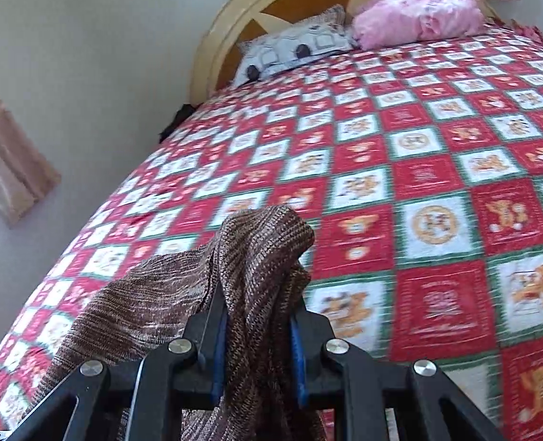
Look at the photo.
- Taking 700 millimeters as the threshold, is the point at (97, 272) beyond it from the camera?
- No
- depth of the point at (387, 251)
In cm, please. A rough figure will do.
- 28 centimeters, roughly.
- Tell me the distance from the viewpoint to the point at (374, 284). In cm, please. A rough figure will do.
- It's 26 centimeters away.
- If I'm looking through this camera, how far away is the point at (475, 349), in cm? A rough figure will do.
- Maybe 17 centimeters.
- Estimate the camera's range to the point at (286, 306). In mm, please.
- About 97 millimeters.
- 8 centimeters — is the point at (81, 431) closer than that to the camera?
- Yes
